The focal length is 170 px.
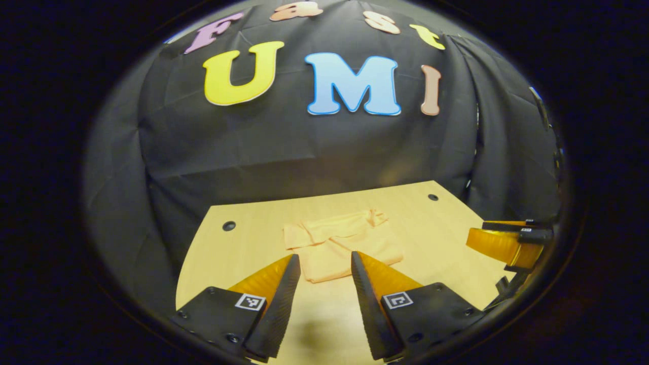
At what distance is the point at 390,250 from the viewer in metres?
0.423

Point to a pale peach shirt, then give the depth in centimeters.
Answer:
(339, 244), 46.8 centimeters

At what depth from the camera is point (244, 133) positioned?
1.831ft

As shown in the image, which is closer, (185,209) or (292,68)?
(292,68)

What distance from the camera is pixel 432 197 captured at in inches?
26.49

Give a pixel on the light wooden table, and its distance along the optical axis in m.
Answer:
(436, 238), 0.437 m

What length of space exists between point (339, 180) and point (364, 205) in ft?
0.567

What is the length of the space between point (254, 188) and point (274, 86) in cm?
50.4

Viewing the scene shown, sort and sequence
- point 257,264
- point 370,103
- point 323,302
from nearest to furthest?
point 323,302
point 257,264
point 370,103

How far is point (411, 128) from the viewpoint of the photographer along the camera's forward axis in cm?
64.5

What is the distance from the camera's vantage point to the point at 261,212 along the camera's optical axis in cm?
65.8

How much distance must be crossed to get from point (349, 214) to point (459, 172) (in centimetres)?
93.2

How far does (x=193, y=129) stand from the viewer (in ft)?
1.608

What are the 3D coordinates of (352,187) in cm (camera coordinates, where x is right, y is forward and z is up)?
(14.0, 77.5, -1.3)

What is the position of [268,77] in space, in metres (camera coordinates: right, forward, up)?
(-0.199, 0.435, 0.442)

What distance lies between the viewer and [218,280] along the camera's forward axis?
31.9 centimetres

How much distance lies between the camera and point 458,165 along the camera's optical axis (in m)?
0.820

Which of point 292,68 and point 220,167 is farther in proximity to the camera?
point 220,167

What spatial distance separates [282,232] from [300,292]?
0.861 ft
